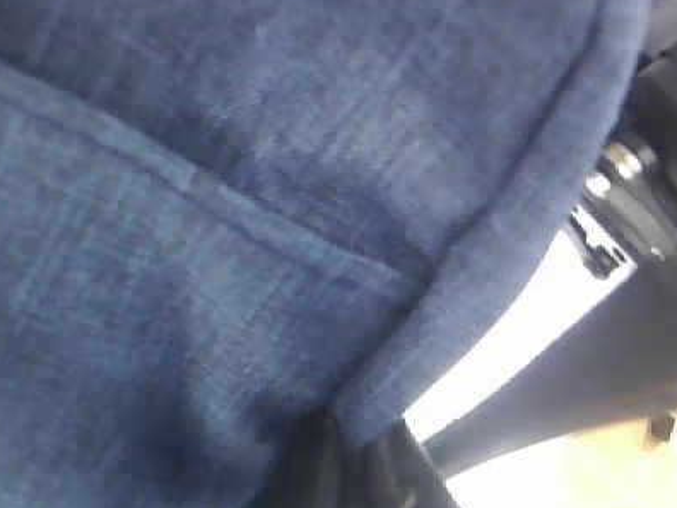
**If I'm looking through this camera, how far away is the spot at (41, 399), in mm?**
109 millimeters

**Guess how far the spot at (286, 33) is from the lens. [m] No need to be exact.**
0.10 meters

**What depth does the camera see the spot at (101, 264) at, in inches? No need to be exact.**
4 inches

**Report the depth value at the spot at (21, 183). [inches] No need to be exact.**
4 inches

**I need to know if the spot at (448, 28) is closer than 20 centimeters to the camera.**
yes

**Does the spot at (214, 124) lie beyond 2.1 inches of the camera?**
yes

